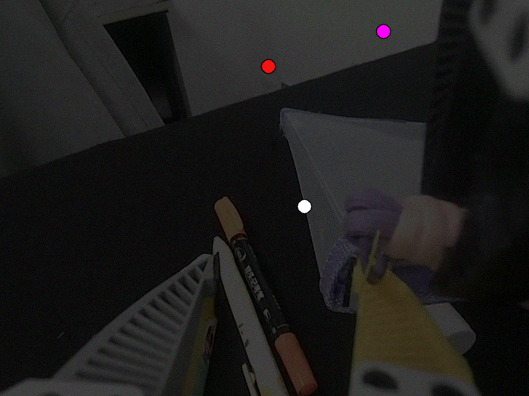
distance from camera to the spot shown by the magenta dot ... 75 centimeters.
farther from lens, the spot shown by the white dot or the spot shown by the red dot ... The spot shown by the red dot.
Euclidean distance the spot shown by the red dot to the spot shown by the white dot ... 92 centimeters.
